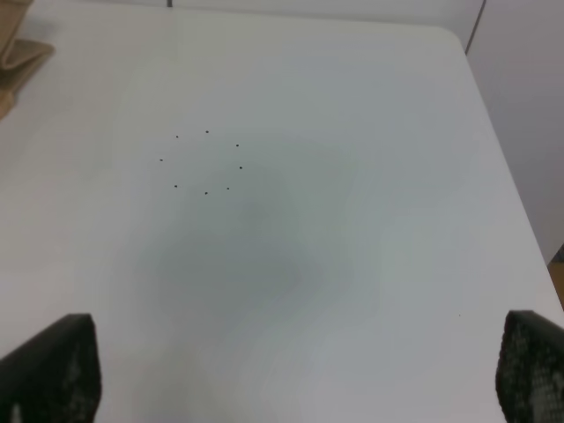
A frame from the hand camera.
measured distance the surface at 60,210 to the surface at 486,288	338 mm.
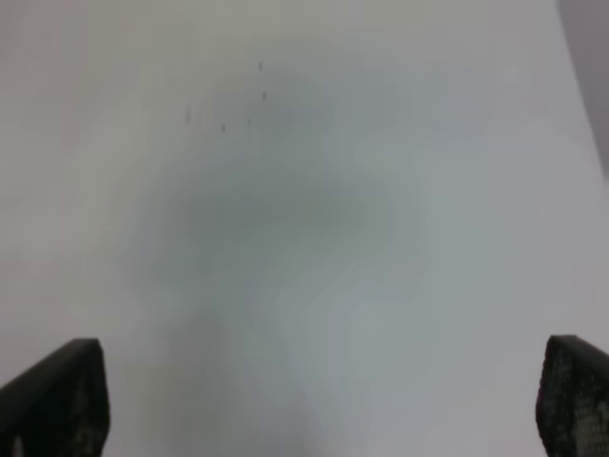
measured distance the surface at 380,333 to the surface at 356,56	238 mm.
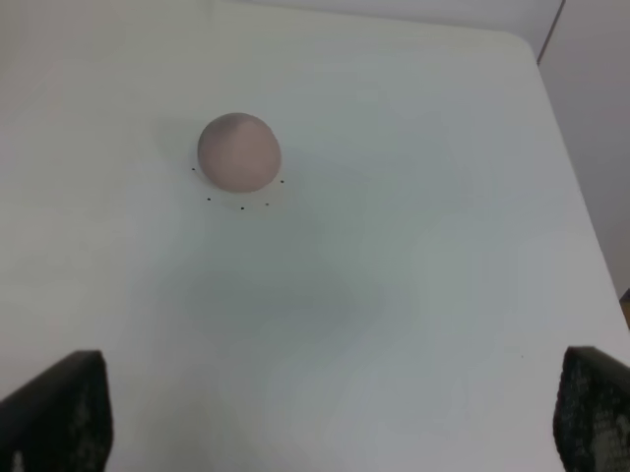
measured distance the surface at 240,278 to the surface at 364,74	272 mm.
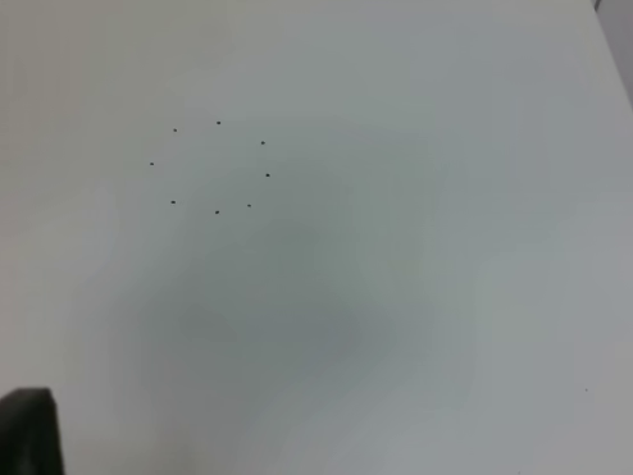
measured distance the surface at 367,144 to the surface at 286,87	76 mm.
